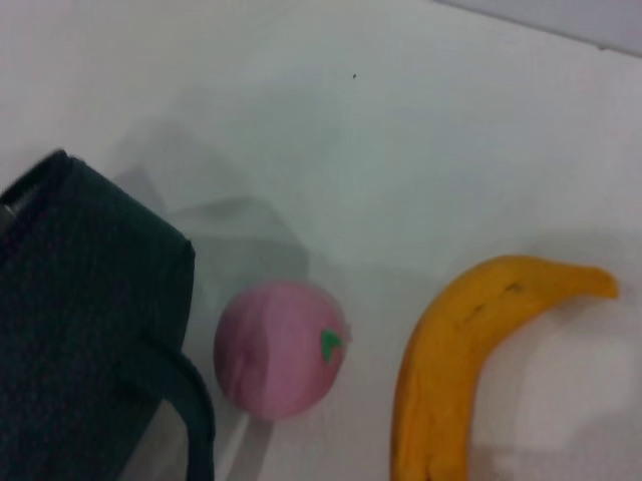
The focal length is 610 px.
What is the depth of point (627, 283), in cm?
29.1
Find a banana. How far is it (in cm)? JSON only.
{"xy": [503, 293], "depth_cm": 27.0}
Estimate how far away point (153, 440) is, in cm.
31.1
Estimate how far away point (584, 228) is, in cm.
30.5
